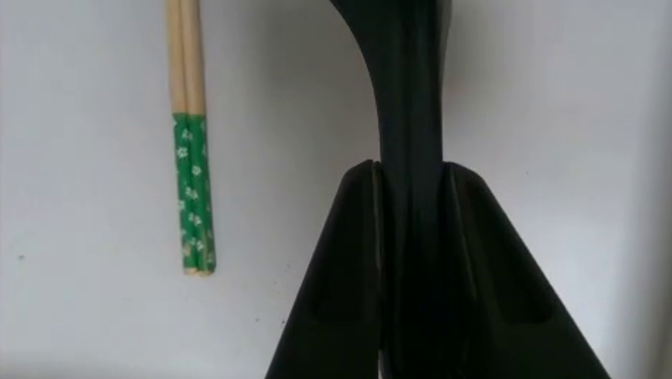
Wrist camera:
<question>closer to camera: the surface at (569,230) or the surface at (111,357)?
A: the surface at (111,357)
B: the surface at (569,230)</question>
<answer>B</answer>
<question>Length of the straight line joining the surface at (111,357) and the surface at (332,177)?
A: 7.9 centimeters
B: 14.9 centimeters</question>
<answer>B</answer>
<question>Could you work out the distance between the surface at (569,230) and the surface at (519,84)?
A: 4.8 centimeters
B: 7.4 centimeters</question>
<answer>B</answer>
